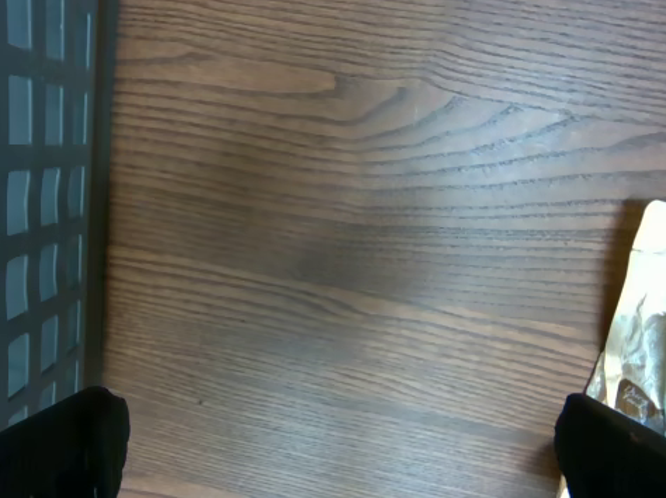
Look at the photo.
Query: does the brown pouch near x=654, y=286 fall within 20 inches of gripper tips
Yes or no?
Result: yes
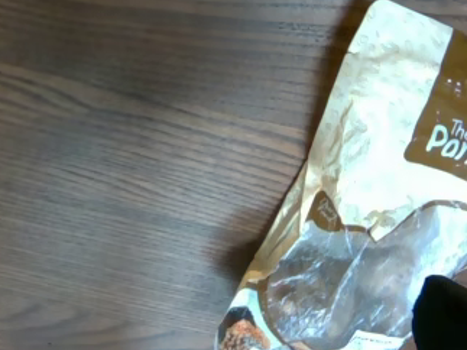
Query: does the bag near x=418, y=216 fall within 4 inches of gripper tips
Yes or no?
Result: no
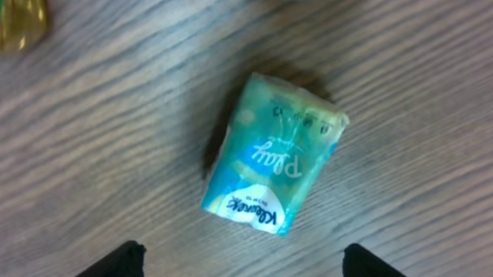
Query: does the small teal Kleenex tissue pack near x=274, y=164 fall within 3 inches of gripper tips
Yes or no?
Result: yes
